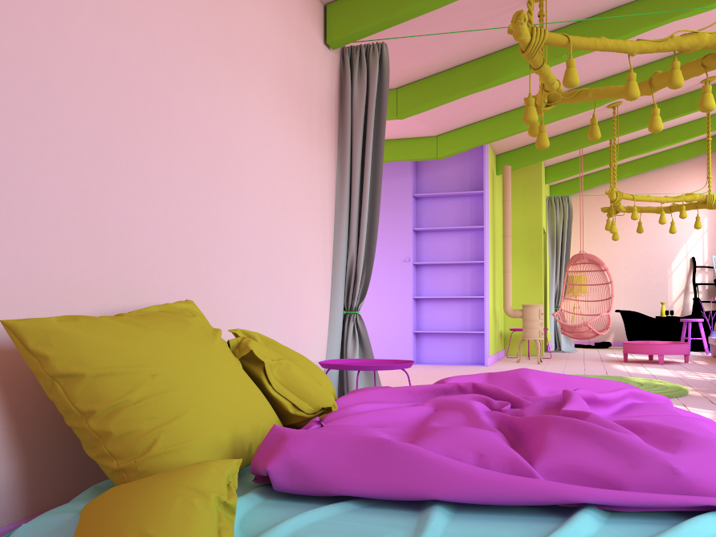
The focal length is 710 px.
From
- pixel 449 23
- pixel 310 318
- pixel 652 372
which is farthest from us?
pixel 652 372

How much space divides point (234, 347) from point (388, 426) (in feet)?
2.30

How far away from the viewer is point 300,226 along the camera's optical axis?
181 inches

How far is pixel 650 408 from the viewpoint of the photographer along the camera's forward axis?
9.10ft

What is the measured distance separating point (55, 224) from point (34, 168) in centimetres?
20

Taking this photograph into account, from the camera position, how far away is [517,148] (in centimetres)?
1062

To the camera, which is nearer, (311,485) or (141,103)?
(311,485)

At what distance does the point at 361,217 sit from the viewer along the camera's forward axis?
522 cm

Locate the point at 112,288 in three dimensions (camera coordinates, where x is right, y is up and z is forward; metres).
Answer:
(-0.94, -0.08, 2.75)

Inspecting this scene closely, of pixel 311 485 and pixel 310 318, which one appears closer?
pixel 311 485

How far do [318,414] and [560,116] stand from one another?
22.1 feet

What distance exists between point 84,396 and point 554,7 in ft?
17.7

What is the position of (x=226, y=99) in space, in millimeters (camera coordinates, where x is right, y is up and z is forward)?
(-672, 866, 3678)

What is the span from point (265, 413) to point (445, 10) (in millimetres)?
4129

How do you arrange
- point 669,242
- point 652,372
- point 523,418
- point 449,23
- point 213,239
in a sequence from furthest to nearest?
point 669,242 → point 652,372 → point 449,23 → point 213,239 → point 523,418

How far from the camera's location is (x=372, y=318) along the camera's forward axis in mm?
9888

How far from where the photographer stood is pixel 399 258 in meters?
9.81

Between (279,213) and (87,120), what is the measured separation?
5.73 ft

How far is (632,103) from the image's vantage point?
32.1 feet

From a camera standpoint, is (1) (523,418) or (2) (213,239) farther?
(2) (213,239)

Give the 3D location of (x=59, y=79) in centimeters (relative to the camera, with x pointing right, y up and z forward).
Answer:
(-104, 65, 251)

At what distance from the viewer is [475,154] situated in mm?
9831

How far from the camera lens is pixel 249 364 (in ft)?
9.04
